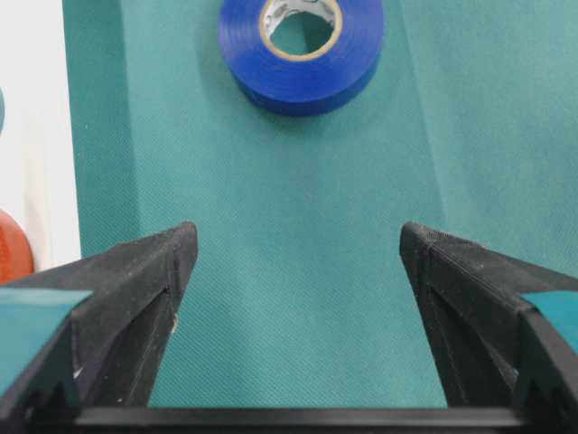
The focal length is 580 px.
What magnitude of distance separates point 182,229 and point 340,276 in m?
0.103

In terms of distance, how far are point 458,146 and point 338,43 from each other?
0.224 ft

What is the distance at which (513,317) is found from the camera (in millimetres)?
90

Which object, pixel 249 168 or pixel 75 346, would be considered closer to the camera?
pixel 75 346

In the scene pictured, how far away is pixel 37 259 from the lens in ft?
0.827

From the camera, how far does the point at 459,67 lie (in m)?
0.258

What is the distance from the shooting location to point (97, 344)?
0.360 ft

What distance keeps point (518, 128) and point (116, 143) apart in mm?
180

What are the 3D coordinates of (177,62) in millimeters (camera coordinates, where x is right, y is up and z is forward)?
(-48, 71, 272)

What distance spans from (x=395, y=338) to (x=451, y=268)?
0.121 metres

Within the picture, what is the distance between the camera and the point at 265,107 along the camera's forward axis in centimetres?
25.9

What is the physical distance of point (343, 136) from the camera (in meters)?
0.256

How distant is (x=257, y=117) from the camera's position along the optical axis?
0.262 meters

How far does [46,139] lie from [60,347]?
0.147 meters

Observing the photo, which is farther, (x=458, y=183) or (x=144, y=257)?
(x=458, y=183)

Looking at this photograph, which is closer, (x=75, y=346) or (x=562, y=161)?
(x=75, y=346)

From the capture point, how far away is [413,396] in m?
0.228

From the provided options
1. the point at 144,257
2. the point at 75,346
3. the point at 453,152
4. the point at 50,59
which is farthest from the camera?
the point at 453,152

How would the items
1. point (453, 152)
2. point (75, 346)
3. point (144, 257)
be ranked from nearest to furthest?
1. point (75, 346)
2. point (144, 257)
3. point (453, 152)

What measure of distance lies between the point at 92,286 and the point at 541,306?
8.0cm

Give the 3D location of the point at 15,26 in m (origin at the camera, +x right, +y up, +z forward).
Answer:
(-0.130, 0.092, 0.280)

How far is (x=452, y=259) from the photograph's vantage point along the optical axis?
0.121 metres

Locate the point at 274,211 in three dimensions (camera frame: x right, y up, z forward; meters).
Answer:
(-0.002, 0.001, 0.251)
